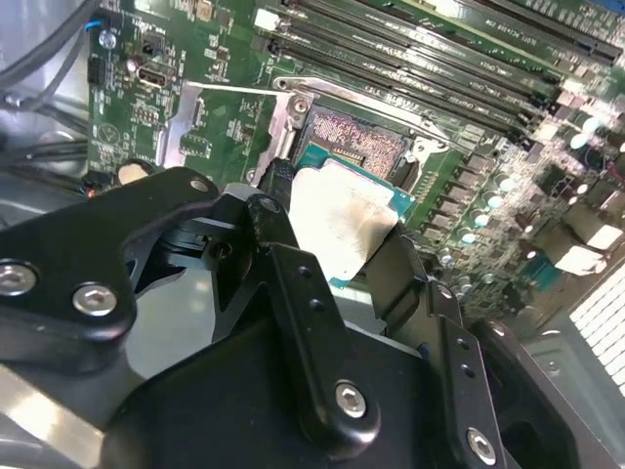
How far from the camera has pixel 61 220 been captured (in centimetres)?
7.0

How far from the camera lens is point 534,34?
180 mm

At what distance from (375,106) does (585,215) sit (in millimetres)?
142

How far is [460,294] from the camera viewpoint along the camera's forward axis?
27.2 centimetres

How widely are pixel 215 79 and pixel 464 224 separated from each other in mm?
171

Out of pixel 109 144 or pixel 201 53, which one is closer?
pixel 201 53

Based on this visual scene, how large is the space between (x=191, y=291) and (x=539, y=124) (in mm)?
213

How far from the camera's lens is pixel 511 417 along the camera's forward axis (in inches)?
3.80

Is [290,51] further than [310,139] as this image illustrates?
No

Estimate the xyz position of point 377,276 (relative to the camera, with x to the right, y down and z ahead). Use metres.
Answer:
(0.025, 0.016, 0.144)

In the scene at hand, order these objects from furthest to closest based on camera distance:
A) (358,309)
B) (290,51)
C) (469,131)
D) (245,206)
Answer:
1. (358,309)
2. (469,131)
3. (290,51)
4. (245,206)

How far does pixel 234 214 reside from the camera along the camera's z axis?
0.360 feet

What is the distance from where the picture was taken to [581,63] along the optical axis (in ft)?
0.62

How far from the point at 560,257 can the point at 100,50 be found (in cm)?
27.7

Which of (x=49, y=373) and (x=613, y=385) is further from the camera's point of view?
(x=613, y=385)

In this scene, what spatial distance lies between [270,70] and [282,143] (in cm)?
3.7

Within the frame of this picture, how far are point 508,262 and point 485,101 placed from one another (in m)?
0.12

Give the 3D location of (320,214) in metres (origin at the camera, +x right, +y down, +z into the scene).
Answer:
(0.004, -0.007, 0.142)

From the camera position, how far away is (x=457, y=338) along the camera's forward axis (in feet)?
0.31

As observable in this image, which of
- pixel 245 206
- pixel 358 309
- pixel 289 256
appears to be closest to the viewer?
pixel 289 256

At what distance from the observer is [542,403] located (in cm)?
9.1

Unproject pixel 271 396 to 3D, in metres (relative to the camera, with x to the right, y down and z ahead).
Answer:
(-0.006, 0.027, 0.064)

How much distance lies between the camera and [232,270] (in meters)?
0.11
